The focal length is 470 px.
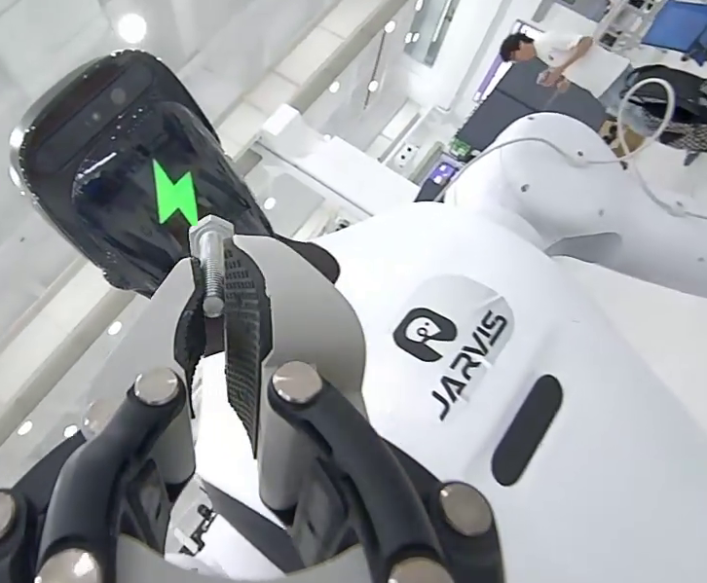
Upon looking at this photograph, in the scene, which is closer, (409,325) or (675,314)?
(409,325)

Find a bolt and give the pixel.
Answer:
[209,259]

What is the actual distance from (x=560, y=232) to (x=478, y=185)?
7.8cm

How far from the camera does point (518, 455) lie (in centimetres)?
27.7

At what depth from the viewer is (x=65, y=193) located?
0.963 feet

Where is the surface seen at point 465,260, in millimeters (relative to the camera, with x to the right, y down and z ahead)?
(67, -19, 314)

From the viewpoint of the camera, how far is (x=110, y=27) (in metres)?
2.827

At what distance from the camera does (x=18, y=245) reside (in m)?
3.195

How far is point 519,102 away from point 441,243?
128.08 inches

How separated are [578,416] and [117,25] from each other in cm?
363.7

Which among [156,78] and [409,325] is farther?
[156,78]

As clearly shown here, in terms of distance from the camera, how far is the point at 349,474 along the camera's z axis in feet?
0.245

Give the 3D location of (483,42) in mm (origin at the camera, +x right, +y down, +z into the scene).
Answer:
(1476, -2890, 5659)

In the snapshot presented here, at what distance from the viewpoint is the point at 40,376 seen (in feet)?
11.279

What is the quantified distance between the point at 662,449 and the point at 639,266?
20.9cm

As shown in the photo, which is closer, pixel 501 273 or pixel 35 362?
pixel 501 273

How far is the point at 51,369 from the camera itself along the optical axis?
11.512ft

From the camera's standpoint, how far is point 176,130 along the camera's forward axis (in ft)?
1.086
